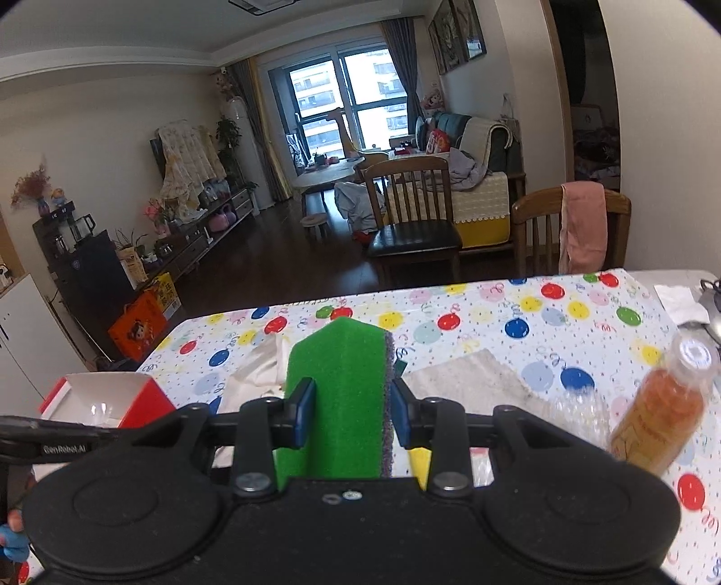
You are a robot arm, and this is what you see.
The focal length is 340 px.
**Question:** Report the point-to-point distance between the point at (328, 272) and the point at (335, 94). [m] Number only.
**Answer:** 3.28

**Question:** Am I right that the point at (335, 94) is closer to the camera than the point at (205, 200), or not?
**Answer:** no

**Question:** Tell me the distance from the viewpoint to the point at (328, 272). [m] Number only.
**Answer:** 2.44

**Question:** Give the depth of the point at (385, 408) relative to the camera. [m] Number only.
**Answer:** 0.14

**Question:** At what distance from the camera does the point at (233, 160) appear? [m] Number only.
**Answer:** 4.00

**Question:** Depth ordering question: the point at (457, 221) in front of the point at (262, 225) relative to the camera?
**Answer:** yes

